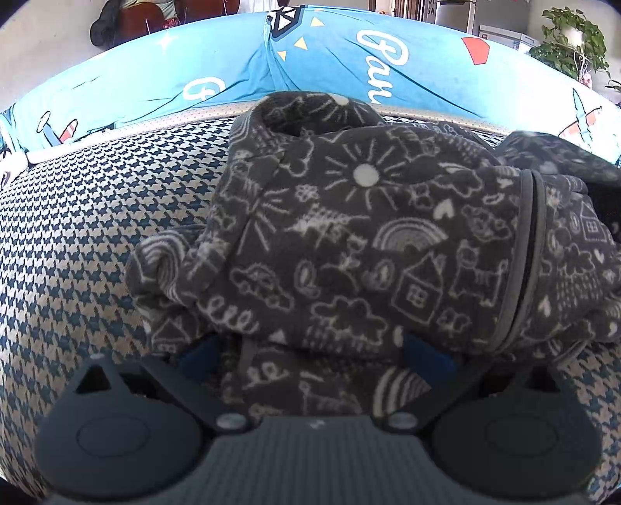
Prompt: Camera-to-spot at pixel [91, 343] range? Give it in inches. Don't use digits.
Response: six inches

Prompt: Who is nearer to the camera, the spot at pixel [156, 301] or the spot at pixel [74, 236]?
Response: the spot at pixel [156, 301]

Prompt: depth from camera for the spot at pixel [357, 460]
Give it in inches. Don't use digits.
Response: two inches

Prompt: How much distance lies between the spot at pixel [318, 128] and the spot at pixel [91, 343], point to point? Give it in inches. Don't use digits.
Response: nine inches

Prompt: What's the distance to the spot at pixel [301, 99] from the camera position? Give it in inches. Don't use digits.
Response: seven inches

